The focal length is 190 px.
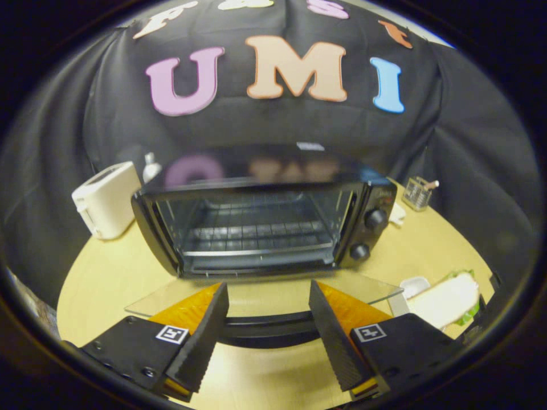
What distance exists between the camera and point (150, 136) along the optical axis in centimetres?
54.0

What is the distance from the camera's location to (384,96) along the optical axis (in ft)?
1.67

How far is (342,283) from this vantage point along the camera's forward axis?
10.29 inches

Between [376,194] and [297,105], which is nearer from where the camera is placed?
[376,194]

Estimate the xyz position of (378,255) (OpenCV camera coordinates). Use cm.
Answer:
(20.7, 11.3, 31.2)

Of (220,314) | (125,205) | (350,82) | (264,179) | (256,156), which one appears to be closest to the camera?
(220,314)

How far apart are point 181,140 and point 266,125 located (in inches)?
12.06

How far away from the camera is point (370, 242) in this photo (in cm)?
24.5

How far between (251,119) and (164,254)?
1.753 feet

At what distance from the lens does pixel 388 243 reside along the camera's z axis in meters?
0.34

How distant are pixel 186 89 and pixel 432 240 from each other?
896 millimetres

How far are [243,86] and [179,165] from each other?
441 mm

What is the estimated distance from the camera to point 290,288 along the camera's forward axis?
26.1 centimetres

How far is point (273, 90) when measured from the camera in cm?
49.7

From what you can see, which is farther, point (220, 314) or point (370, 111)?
point (370, 111)

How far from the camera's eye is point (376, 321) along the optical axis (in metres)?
0.07

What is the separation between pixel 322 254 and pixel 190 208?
241 millimetres

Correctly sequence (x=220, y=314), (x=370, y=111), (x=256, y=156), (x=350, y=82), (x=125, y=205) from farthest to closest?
(x=370, y=111) > (x=350, y=82) > (x=125, y=205) > (x=256, y=156) > (x=220, y=314)

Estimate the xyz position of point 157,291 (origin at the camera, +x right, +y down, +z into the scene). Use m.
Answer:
(-0.194, 0.163, 0.234)

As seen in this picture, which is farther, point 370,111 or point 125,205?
point 370,111

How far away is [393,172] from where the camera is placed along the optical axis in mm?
721

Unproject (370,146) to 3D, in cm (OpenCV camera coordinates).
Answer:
(38.5, -27.1, 63.9)

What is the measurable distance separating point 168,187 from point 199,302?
0.450 ft
